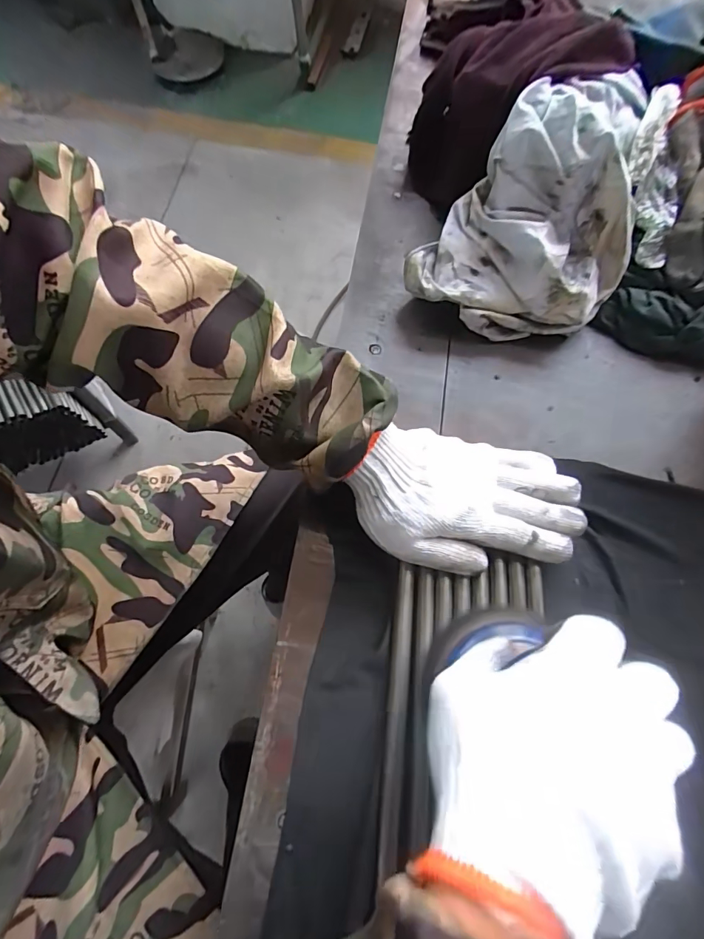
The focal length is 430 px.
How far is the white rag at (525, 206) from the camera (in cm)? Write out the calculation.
Edge pixels: (639, 79), (467, 327)
Real size ≈ 28.5 cm
Size in the image = √((639 - 467)² + (327 - 79)²) = 302 px
Depth = focal length · real size / size in the image = 430 · 28.5 / 302 = 40.6 cm
